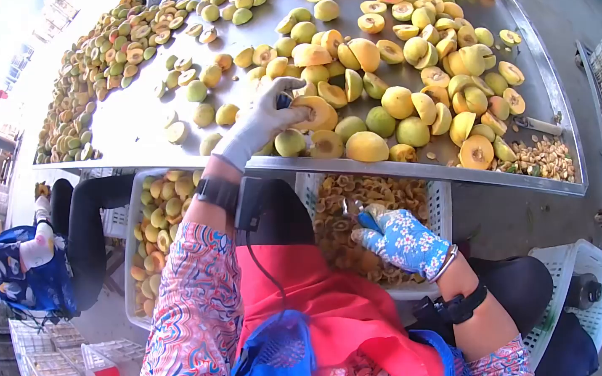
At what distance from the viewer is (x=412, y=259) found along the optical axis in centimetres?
28.6

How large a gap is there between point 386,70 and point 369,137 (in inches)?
8.32

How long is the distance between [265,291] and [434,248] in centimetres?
29.8

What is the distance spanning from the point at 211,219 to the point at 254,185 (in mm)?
71

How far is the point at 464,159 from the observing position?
36.6cm

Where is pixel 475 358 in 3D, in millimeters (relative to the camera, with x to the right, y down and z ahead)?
(228, 218, 221)

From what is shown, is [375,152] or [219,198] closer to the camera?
[219,198]

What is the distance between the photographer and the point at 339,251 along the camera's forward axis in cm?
62.7

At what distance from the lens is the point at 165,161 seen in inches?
23.79

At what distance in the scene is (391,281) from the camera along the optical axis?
56.1cm

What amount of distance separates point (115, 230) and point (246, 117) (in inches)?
34.24

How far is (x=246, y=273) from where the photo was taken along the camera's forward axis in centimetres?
45.9

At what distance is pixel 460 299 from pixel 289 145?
354 mm

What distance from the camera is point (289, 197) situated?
1.798 feet

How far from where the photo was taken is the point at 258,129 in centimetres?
35.3

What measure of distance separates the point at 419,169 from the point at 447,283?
6.87 inches

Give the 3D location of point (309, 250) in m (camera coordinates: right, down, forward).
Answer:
(0.016, 0.118, 0.482)

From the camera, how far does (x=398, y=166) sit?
369mm

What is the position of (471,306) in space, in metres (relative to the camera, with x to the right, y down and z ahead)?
(0.209, 0.142, 0.240)
